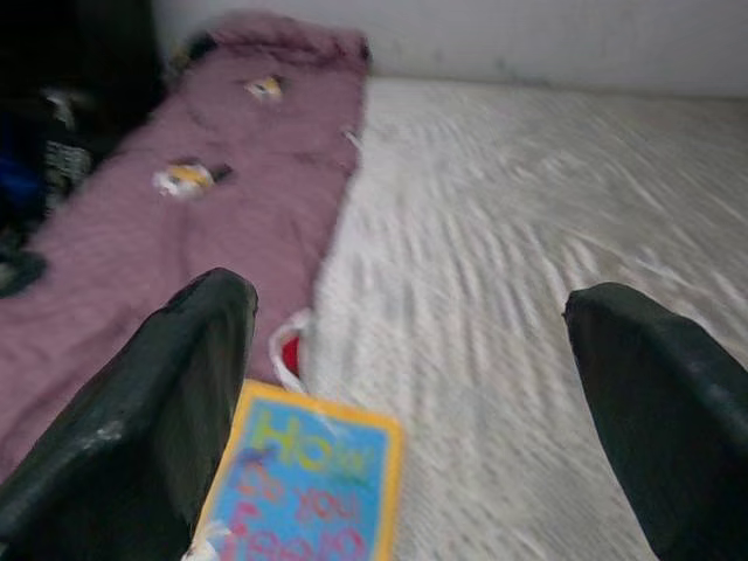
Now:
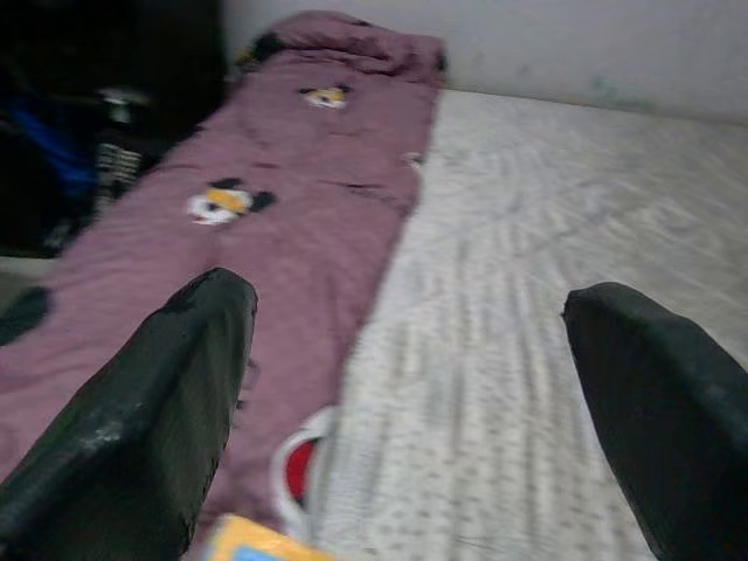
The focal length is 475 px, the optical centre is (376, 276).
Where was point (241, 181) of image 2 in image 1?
[197, 158]
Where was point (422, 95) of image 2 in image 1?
[350, 80]
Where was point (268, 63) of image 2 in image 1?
[203, 60]
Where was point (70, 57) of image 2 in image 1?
[8, 58]
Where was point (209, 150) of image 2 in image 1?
[163, 135]
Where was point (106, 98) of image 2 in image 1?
[48, 98]
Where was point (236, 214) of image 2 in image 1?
[198, 184]
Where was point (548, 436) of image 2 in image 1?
[479, 316]
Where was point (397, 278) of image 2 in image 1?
[348, 222]
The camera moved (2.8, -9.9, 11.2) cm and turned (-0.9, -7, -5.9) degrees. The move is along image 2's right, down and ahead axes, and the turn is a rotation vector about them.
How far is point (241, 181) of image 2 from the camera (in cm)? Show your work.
Match in image 1: (197, 158)
Lens distortion: small
Corrected for the turn = (197, 158) rotated by (0.9, 7, 5.9) degrees = (273, 140)
Disparity in y = 140 - 181 = -41 px
Pixels from centre = 140 - 276 = -136 px
Depth = (focal length * move down - pixels from centre * move ahead) / disparity = (475 * (-9.9) - (-136) * 11.2) / (-41) = (-4702.5 - (-1523.2)) / (-41) = -3179.3 / (-41) = 77.5 cm
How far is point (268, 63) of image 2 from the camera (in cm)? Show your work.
Match in image 1: (203, 60)
Lens distortion: small
Corrected for the turn = (203, 60) rotated by (0.9, 7, 5.9) degrees = (288, 45)
Disparity in x = 288 - 268 = 20 px
Pixels from centre = 288 - 376 = -88 px
Depth = (focal length * move right - pixels from centre * move ahead) / disparity = (475 * 2.8 - (-88) * 11.2) / 20 = (1330 - (-985.6)) / 20 = 2315.6 / 20 = 115.8 cm
